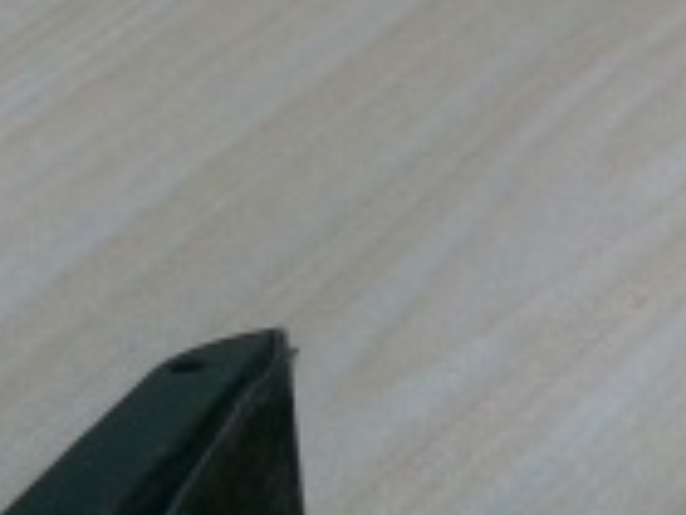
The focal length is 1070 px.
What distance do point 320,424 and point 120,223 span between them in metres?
0.044

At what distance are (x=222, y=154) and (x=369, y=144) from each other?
2.1cm

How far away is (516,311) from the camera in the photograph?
144mm

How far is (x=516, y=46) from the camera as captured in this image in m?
0.169

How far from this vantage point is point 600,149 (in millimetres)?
156

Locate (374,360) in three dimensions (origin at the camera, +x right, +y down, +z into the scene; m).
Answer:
(0.005, 0.014, 0.143)

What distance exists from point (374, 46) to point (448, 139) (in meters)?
0.022

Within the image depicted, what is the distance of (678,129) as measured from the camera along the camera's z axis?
15.6cm

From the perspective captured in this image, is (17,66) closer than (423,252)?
No

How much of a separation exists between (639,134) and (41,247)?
87 mm

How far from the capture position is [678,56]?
16.4cm

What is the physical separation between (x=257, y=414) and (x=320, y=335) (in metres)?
0.057

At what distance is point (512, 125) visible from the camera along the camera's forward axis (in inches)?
6.33

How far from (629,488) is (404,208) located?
0.052 meters

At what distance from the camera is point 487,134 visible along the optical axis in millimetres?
161

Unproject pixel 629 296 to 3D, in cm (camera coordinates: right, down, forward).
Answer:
(3.9, 0.5, 14.2)

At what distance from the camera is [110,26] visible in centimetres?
18.2

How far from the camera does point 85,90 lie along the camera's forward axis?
0.577 feet

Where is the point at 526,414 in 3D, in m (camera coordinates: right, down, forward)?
(0.024, 0.020, 0.136)
